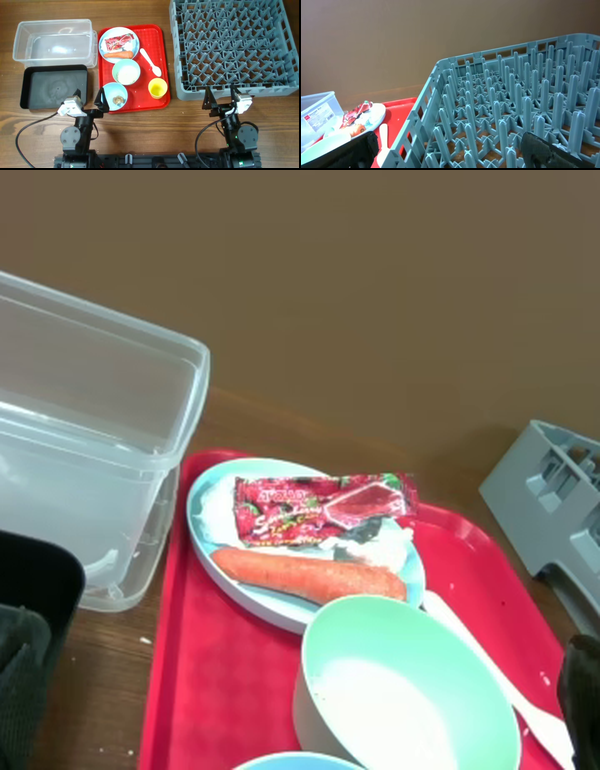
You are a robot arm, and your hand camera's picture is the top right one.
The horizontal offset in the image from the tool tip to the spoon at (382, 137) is 176 millimetres left.
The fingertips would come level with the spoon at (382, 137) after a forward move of 228 millimetres.
